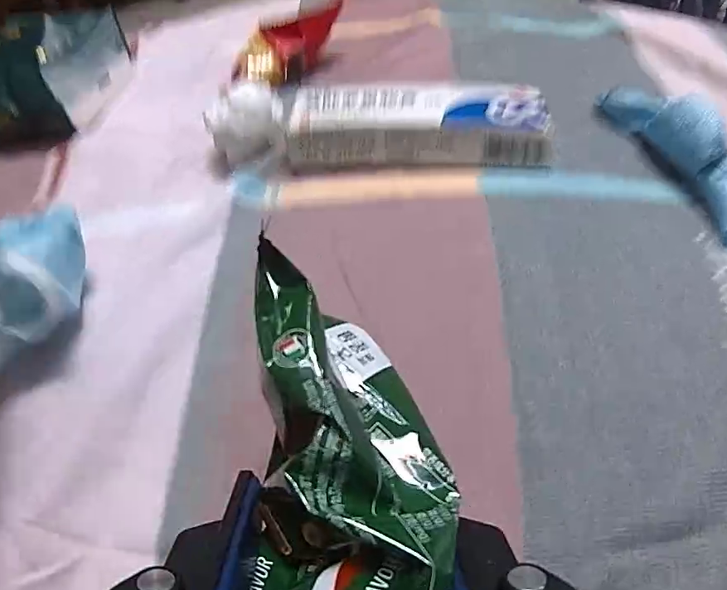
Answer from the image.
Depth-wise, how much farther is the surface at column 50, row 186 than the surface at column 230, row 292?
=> 2.9 inches.
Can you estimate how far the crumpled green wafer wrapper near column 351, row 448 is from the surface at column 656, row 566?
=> 4.9 inches.
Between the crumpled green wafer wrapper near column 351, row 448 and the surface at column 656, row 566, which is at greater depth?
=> The surface at column 656, row 566.
